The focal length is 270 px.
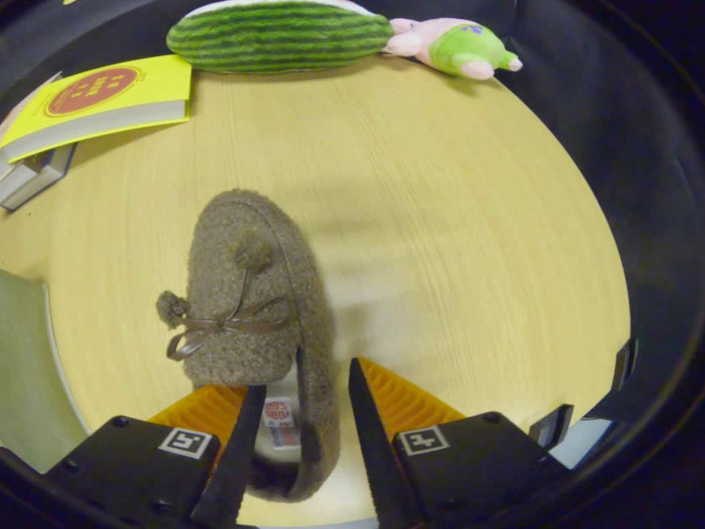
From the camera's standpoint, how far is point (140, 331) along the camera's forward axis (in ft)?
0.541

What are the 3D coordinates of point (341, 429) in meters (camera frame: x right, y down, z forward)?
(-0.001, 0.141, 0.169)

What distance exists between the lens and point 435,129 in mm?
286

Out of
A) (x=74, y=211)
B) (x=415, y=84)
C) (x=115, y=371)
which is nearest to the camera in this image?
(x=115, y=371)

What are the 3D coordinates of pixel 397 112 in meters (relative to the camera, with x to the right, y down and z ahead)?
(0.064, -0.211, 0.286)

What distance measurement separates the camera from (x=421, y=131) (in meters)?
0.280

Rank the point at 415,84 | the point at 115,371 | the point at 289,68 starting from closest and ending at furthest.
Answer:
the point at 115,371
the point at 289,68
the point at 415,84

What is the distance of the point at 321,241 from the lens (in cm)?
21.4

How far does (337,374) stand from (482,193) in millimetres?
244

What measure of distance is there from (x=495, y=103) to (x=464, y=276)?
0.367 metres

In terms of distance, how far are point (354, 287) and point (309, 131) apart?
0.190 meters

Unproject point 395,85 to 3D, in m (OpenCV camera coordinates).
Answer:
(0.077, -0.290, 0.310)

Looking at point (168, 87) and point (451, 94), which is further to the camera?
point (451, 94)

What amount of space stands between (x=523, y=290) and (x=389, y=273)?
5.81 inches

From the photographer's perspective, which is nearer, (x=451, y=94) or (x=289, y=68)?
(x=289, y=68)

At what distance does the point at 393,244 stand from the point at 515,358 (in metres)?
0.174

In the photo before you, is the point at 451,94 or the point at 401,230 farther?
the point at 451,94

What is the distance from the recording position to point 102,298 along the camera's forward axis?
165 millimetres

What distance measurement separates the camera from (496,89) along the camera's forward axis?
0.344 meters

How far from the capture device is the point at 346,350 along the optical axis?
0.190 metres

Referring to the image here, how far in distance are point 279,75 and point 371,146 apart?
0.207 m

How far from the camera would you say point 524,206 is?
27.1cm

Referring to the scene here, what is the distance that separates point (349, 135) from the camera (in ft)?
0.853
